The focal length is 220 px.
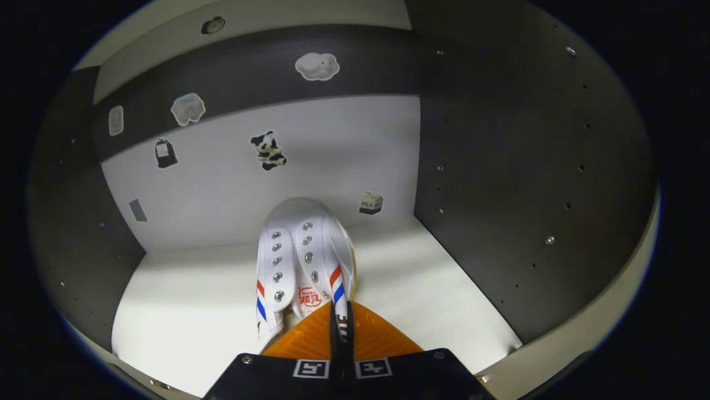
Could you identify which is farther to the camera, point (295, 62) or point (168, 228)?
point (168, 228)

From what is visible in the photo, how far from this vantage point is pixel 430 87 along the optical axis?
0.709 feet

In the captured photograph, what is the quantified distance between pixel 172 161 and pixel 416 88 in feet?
1.193

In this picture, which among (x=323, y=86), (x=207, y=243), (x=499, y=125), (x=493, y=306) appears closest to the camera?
(x=499, y=125)

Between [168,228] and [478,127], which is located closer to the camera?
[478,127]

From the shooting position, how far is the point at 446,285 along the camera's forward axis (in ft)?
0.726

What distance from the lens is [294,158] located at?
27.0cm

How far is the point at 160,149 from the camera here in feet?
0.635

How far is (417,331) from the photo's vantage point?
0.169 meters

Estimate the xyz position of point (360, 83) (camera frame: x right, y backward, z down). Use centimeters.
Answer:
(1.0, -23.6, -16.9)

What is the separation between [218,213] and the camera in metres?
0.276

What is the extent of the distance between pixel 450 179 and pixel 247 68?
291 mm

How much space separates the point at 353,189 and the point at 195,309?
11.90 inches

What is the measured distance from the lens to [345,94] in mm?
240

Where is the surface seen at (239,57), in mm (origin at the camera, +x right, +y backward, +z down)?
(-134, -172, -199)

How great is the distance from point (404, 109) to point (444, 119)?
0.077 m

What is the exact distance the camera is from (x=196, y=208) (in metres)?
0.259

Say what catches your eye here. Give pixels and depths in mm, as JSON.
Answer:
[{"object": "cabinet", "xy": [510, 158], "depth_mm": 138}, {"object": "shoe", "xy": [303, 258], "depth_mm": 165}, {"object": "white shelf", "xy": [203, 312], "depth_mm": 178}]
